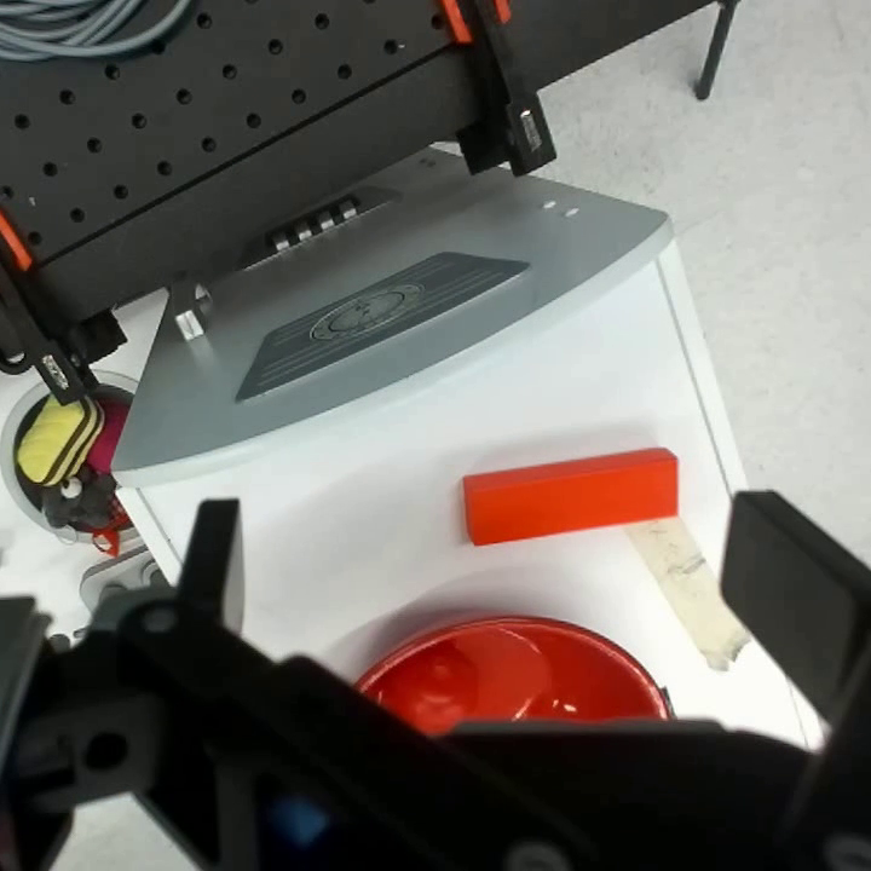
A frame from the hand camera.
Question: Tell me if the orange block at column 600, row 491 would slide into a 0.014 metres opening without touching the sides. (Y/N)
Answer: N

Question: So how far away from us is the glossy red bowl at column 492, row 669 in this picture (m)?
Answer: 0.414 metres

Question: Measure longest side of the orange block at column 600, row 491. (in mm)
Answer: 93 millimetres

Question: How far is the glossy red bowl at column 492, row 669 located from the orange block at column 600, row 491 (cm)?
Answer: 9.8 centimetres

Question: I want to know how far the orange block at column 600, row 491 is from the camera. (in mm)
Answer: 389 millimetres

